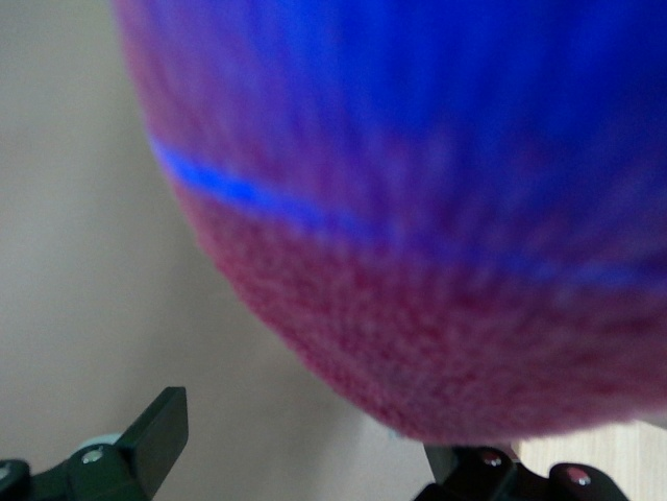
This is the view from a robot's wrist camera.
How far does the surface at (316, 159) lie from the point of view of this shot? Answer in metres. 0.159 metres
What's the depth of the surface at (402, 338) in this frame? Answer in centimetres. 16.1 centimetres
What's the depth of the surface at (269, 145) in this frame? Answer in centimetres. 17.2 centimetres
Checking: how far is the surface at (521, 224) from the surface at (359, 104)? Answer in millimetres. 70 millimetres
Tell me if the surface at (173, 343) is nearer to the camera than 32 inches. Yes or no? Yes
